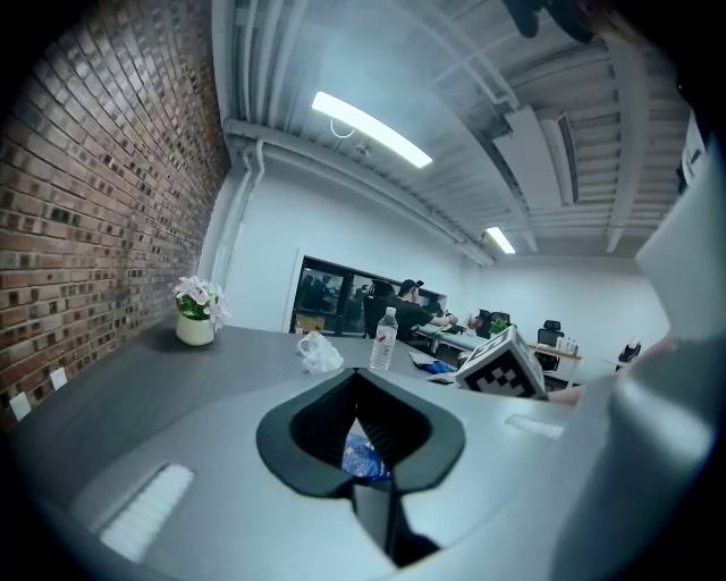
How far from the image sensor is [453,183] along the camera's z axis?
2.188 m

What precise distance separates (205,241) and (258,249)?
2.392ft

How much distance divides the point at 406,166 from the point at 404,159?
0.140 metres

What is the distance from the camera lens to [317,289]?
8.737 feet

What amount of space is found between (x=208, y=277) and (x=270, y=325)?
104.7 centimetres

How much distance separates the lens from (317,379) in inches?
3.53

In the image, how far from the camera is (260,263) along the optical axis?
205.7cm

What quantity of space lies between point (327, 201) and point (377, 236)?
991 millimetres

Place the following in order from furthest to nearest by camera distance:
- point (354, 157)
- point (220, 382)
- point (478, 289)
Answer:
point (478, 289), point (354, 157), point (220, 382)

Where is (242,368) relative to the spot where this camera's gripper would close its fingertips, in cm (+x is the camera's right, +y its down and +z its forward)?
(-30.5, 16.0, 26.8)

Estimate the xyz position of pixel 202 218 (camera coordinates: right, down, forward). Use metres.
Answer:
(-1.799, -0.806, 1.539)

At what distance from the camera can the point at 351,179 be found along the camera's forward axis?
2062 mm

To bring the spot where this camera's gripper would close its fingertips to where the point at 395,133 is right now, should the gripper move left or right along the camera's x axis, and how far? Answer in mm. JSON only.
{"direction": "right", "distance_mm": 324}

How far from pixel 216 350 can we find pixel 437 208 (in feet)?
12.035

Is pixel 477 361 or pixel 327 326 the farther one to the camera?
pixel 327 326

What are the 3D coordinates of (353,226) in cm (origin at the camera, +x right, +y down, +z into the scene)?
(-4.0, -95.8, 262.5)

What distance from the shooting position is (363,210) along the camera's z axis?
2676mm

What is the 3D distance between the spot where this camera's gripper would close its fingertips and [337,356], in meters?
0.465

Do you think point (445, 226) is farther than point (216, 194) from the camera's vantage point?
Yes

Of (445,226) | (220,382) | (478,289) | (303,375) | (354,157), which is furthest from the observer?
(478,289)

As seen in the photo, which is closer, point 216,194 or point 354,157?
point 216,194

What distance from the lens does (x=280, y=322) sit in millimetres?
2245

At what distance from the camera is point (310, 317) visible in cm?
262.1

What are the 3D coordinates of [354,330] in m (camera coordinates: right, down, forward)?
(-0.026, 0.783, 3.006)

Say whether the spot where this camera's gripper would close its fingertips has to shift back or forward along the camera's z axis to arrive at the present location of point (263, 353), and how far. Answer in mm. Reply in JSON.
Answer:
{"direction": "forward", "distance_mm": 389}

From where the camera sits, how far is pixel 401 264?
10.156 ft

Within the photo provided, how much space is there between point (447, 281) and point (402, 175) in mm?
2576
